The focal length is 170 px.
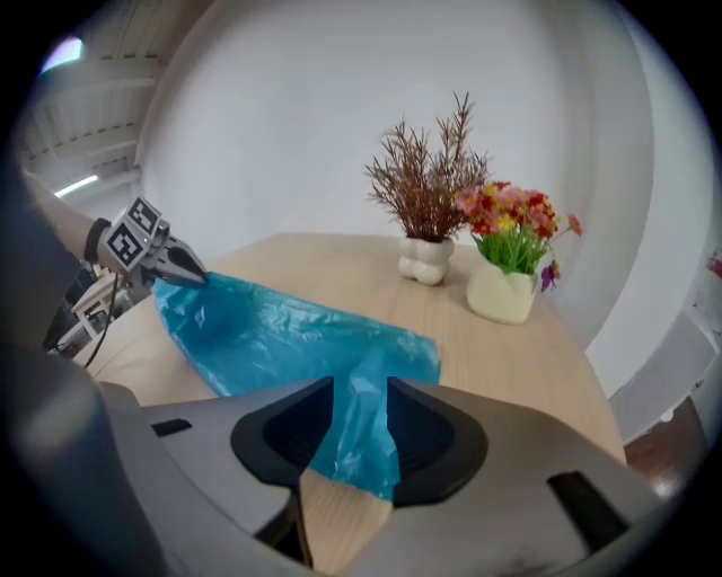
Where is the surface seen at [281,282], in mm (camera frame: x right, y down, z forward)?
(-171, -17, 342)

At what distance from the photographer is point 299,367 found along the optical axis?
0.164 meters

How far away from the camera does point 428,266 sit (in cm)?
29.2

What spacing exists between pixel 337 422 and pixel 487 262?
0.876ft

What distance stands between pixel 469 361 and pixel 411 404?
0.138 m

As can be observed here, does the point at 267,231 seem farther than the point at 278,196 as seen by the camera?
Yes

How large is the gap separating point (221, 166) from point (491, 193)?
1.482 m

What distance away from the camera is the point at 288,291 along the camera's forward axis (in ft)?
1.018

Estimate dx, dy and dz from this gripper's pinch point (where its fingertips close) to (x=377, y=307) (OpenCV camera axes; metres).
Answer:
(0.031, -0.027, 0.155)

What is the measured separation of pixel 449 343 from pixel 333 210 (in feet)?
2.248

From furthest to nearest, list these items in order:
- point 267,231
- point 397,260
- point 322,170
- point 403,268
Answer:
point 267,231, point 322,170, point 397,260, point 403,268

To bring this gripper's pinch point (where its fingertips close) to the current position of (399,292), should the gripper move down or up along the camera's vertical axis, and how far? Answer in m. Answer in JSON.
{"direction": "up", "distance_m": 0.049}

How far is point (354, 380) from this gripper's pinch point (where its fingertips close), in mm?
54

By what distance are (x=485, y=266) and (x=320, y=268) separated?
330 mm

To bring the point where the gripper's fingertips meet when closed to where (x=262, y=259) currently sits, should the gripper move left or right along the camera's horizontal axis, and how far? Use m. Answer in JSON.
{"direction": "left", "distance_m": 0.299}

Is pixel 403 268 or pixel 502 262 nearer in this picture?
pixel 502 262

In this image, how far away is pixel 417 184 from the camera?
0.766ft

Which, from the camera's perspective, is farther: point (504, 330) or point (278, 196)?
point (278, 196)

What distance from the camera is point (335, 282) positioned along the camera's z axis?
33.5 cm

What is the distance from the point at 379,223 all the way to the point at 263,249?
1.495ft

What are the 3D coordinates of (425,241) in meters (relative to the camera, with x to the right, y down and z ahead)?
(0.112, -0.085, 0.279)

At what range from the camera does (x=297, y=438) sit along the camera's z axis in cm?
6.3

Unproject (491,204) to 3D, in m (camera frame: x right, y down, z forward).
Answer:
(0.150, -0.099, 0.156)

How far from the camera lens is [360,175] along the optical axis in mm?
578

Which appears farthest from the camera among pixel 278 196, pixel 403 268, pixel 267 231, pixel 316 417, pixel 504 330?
pixel 267 231

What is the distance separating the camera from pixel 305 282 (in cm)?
33.9

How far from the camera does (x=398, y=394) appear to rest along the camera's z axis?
83 millimetres
